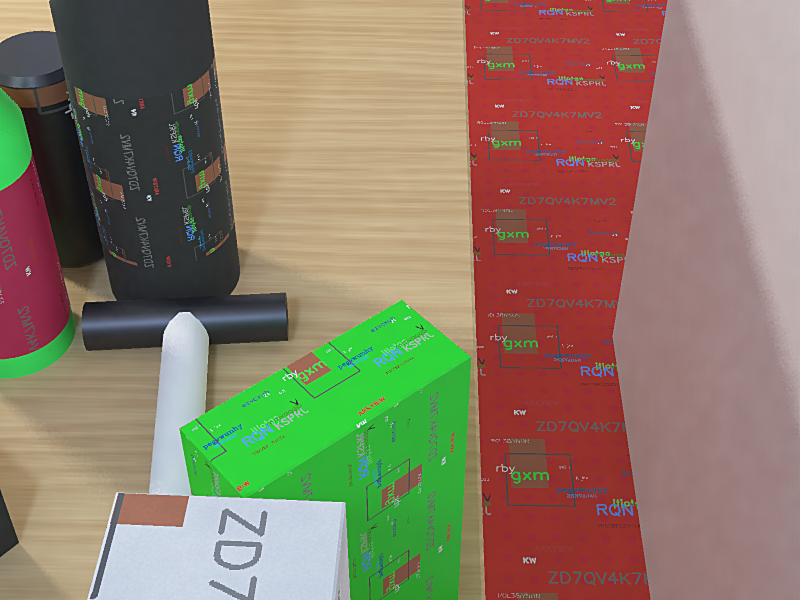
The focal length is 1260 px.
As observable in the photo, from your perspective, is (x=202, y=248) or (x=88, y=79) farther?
(x=202, y=248)

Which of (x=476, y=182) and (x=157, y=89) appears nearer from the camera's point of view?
(x=157, y=89)

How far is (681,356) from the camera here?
1.212m

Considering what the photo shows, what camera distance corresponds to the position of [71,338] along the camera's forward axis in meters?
0.703

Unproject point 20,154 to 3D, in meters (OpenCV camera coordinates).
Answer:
(-0.183, -0.070, 0.611)

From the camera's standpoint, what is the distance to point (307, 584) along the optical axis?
0.330 metres

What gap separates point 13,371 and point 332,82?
12.80 inches

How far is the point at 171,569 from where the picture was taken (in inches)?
13.14

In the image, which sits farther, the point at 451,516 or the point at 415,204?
the point at 415,204

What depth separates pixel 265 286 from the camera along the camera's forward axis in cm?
73.7

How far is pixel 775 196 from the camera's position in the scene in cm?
89.9

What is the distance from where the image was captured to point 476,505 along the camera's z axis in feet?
2.044

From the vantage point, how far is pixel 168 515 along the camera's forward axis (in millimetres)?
346

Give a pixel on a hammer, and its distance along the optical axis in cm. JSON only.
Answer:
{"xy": [182, 356], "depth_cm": 66.1}

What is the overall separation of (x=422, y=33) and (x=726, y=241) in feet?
1.020

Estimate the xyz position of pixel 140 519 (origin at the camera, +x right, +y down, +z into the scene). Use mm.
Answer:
(-71, 60, 345)

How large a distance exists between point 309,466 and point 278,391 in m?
0.033

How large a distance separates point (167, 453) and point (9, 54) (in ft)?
0.765
